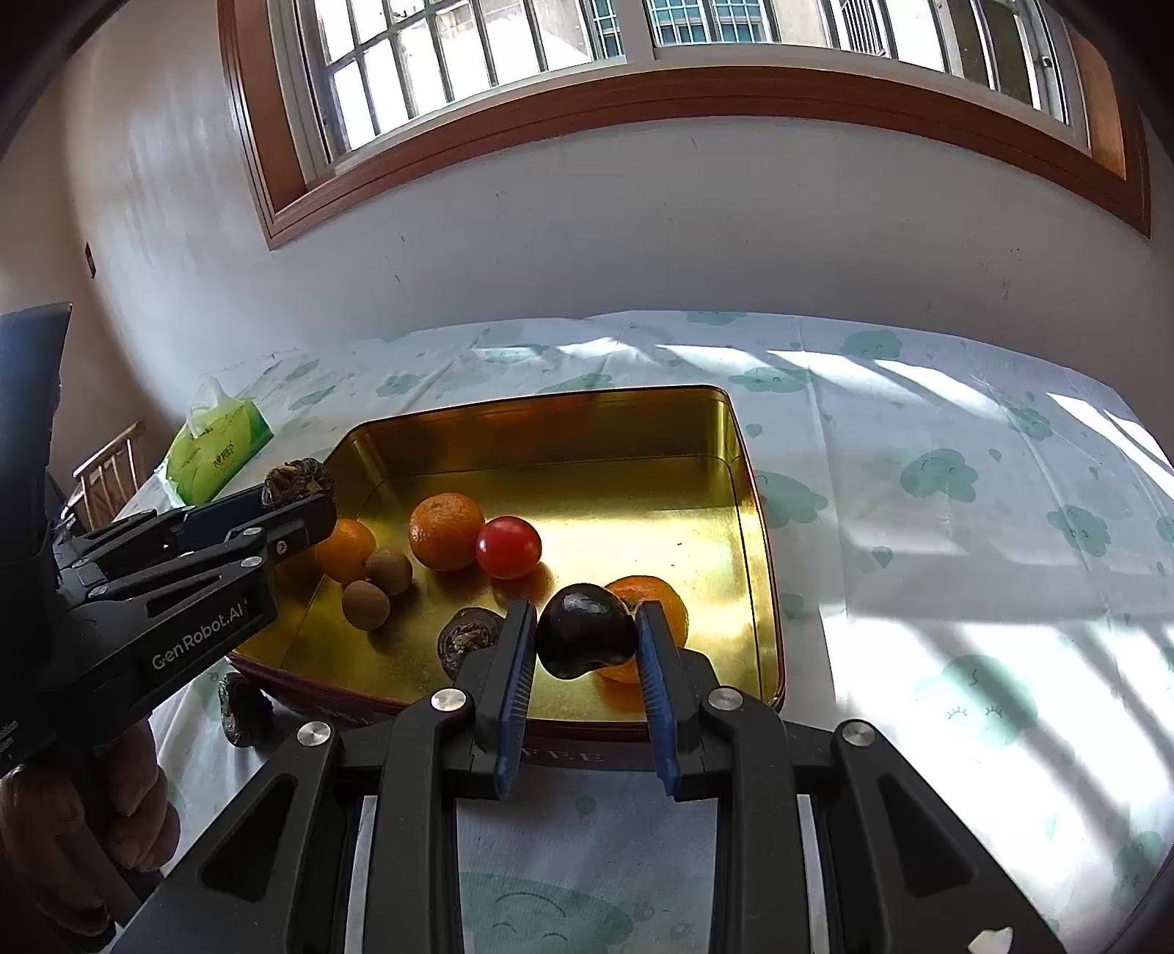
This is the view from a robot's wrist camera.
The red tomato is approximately 3 cm in width.
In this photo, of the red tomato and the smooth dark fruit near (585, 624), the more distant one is the red tomato.
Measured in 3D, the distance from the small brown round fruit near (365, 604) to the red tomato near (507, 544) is 8 cm.
